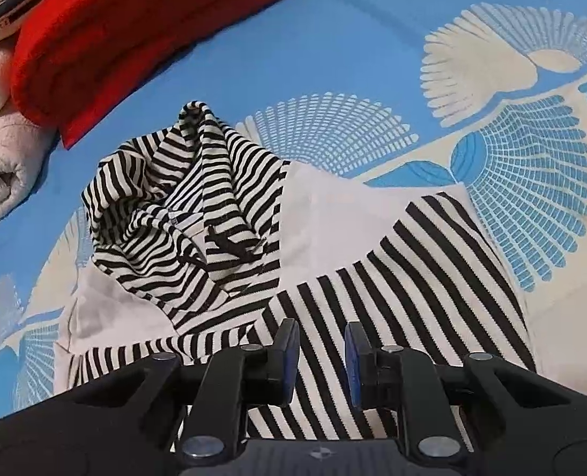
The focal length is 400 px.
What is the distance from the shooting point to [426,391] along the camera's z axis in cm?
7.4

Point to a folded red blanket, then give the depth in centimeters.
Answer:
(148,1), 54.1 centimeters

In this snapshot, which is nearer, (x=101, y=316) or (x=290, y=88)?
(x=101, y=316)

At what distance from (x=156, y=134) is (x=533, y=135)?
465mm

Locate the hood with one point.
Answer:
(176, 198)

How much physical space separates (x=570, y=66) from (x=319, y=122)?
27.3 centimetres

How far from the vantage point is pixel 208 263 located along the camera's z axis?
358mm

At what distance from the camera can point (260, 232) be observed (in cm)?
36.5

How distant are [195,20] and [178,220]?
419 mm

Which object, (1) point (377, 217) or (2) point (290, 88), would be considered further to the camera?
(2) point (290, 88)

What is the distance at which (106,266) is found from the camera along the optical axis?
38.9 centimetres

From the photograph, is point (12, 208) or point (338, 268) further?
point (12, 208)

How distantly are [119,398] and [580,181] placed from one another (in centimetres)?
32.5

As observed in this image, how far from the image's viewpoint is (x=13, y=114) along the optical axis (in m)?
0.656

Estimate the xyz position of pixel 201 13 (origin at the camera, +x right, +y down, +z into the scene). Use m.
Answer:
(-0.166, -0.388, 0.609)

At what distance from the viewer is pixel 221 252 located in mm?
363

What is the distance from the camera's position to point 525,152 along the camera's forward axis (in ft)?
0.948

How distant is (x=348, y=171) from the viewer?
0.366 metres

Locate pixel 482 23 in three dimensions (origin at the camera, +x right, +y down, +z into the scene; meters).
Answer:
(0.214, -0.250, 0.380)
